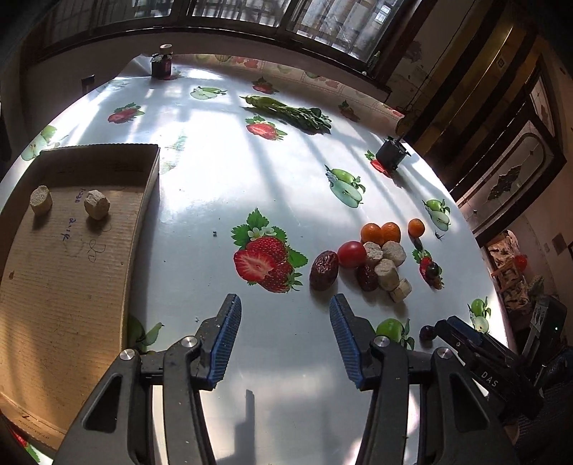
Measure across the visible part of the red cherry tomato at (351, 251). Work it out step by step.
Physical size ≈ 2.8 cm
Edge pixels: (349, 241), (354, 267)
Size in the image = √((354 - 349)² + (267 - 241)²) = 26 px
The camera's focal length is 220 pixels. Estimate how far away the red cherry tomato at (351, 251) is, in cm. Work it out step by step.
Depth = focal length · physical size / size in the image = 220 · 2.8 / 26 = 23.7 cm
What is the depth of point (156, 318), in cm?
14.6
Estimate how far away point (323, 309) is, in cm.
20.3
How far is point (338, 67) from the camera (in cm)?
95.0
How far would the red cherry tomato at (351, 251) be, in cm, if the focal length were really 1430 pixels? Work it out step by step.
Depth = focal length · physical size / size in the image = 1430 · 2.8 / 26 = 154.0 cm
